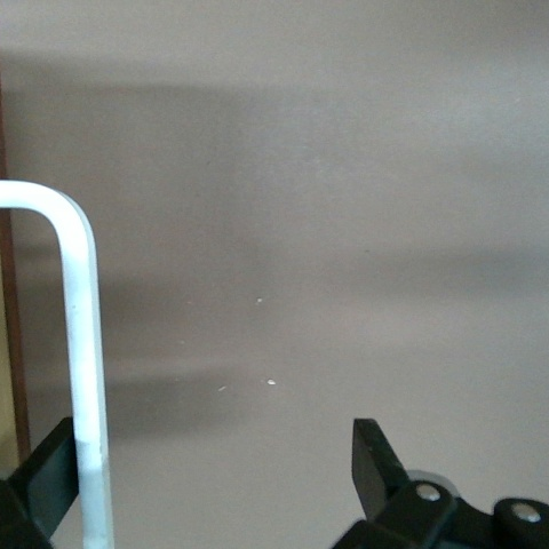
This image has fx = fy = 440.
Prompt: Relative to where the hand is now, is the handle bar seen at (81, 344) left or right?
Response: left

